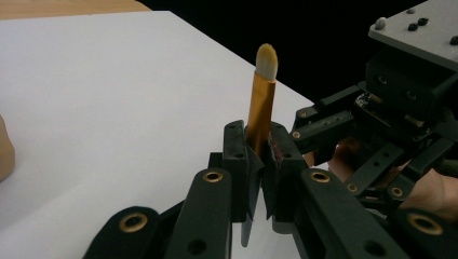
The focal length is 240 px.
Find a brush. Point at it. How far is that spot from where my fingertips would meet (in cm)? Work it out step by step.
Where the fingertips would meet: pixel (249, 145), depth ≈ 11.4 cm
Brush: pixel (265, 81), depth ≈ 8.5 cm
Ahead = object depth - fingertip depth = 8.5 - 11.4 = -2.9 cm
Right of the fingertips ≈ 0.3 cm
Down from the fingertips ≈ -2.5 cm
Straight-line distance = sqrt(ahead^2 + right^2 + down^2) = sqrt((-2.9)^2 + 0.3^2 + (-2.5)^2) = 3.8 cm
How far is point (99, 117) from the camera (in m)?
0.250
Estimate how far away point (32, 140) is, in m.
0.204
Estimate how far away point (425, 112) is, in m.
0.143
